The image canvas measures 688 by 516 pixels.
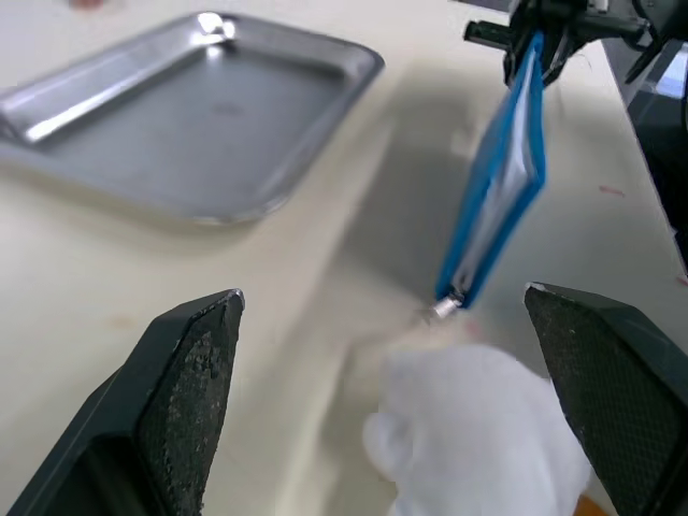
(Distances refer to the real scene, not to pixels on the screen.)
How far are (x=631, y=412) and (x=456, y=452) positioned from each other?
7.9 centimetres

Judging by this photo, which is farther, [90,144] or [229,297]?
[90,144]

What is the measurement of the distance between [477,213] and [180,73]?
0.323m

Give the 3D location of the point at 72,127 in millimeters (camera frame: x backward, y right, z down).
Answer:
(-296, -197, -95)

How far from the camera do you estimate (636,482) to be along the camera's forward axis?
0.066 metres

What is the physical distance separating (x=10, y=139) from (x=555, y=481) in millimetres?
342

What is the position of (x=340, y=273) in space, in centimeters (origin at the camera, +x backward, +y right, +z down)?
(-23.2, -0.4, 0.8)

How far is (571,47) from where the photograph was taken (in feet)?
1.007

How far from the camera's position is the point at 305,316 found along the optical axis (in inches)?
8.27

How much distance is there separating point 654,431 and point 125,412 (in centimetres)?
7.6

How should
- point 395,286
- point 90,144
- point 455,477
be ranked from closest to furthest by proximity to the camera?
point 455,477, point 395,286, point 90,144

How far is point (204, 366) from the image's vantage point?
0.251 ft

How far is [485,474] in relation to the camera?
0.417ft

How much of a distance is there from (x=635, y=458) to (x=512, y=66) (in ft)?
1.055

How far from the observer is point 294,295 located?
21.9 cm

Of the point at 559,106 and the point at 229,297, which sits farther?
the point at 559,106

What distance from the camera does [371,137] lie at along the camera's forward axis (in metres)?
0.342

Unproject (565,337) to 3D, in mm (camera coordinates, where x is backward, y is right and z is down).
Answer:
(-86, 45, 16)

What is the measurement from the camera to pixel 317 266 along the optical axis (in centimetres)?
23.4

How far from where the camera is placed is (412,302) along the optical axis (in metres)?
0.221

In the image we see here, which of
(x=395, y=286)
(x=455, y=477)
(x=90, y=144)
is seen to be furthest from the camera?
(x=90, y=144)

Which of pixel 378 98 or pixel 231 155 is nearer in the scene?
pixel 231 155

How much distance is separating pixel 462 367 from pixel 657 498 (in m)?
0.097
